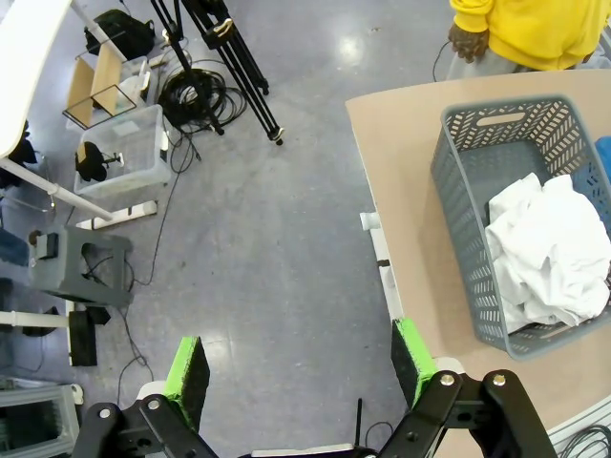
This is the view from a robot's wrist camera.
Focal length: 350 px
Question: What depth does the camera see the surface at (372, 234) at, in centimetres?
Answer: 131.4 centimetres.

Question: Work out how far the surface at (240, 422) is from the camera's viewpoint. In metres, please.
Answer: 1.265 metres.

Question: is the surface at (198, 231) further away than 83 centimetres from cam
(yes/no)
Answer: Yes.

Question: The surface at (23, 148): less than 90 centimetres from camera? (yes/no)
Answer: No.

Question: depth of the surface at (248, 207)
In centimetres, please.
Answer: 146.5 centimetres.

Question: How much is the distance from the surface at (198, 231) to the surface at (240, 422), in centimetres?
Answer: 84.3 centimetres.

